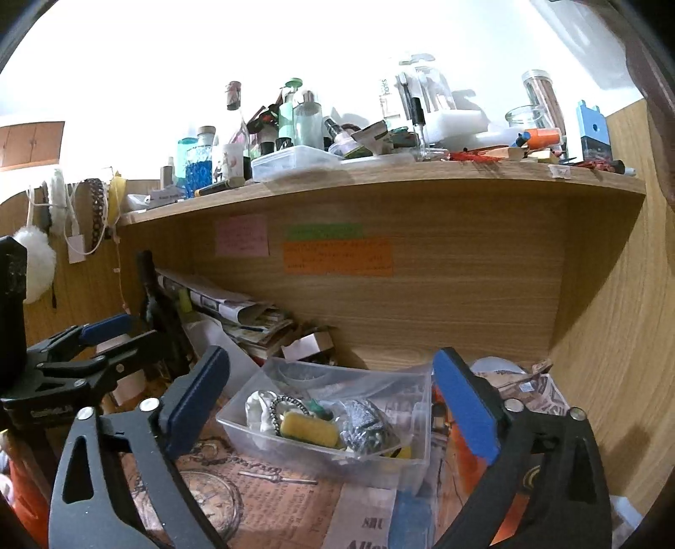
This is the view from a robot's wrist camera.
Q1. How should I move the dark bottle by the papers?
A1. Grip it firmly around the body and keep it upright so it doesn't knock the papers over.

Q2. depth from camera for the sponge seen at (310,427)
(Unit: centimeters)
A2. 24.9 centimetres

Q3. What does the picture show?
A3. A gripper faces a cluttered wooden desk with a clear plastic bin of small items, under a shelf crowded with bottles and other things.

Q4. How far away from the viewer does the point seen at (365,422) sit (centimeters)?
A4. 22.9 centimetres

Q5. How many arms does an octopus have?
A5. An octopus has eight arms.

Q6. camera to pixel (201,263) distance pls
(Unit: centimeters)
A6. 57.5 centimetres

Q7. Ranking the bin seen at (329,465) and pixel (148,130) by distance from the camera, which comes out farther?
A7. Pixel (148,130)

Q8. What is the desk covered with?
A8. Printed paper that looks like newspaper

